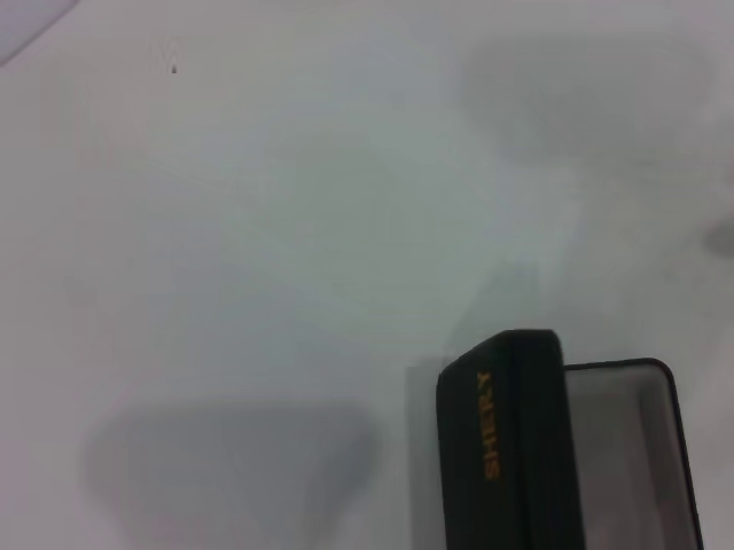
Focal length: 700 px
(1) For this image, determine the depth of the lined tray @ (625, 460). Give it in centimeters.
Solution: The lined tray @ (625, 460) sits about 25.4 centimeters away.
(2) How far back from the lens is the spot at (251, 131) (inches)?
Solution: It's roughly 12.4 inches from the lens.
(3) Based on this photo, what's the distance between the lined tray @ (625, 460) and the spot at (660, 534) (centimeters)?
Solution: Close to 2.7 centimeters.
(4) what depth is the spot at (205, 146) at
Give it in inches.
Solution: Estimated at 12.4 inches.
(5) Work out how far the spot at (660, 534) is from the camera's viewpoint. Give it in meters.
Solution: Its depth is about 0.246 meters.
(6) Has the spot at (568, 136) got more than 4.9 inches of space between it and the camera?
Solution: Yep
